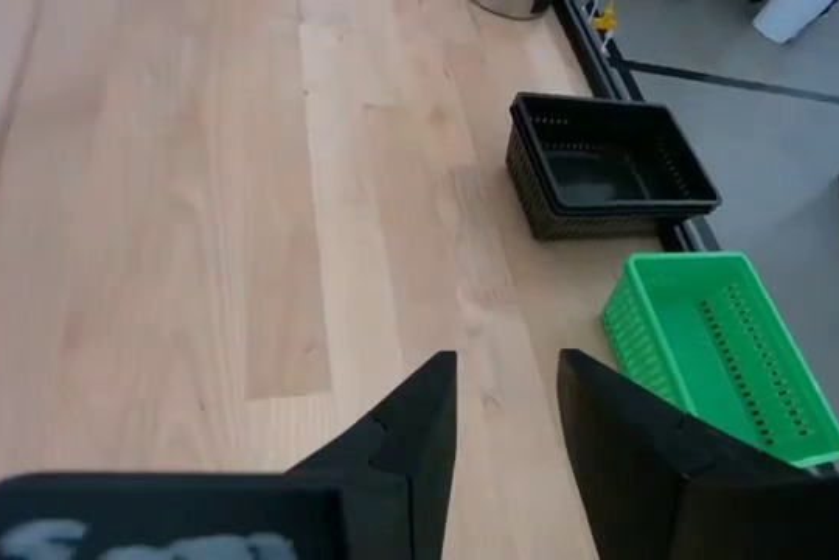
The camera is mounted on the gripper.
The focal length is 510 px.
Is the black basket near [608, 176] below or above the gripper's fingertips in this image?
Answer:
above
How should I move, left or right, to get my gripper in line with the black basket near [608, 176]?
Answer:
right
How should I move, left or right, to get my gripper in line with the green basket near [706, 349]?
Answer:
right
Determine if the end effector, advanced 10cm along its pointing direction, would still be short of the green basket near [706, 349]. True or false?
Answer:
true
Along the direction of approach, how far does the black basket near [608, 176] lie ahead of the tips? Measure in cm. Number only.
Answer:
37.3
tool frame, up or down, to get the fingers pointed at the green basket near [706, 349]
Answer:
down
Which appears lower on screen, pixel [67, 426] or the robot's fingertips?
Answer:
pixel [67, 426]
